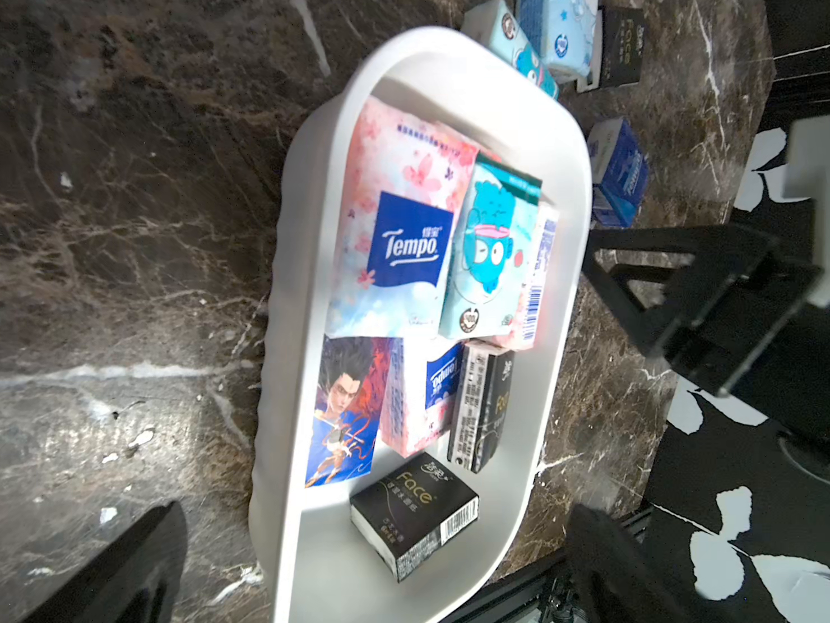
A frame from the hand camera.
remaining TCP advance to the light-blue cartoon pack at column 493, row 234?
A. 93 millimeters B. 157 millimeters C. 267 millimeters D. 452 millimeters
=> A
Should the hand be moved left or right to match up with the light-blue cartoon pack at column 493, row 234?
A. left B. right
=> B
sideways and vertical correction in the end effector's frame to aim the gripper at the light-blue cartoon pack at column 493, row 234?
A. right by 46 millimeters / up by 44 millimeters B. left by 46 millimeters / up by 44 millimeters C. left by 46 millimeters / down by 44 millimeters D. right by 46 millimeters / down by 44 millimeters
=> A
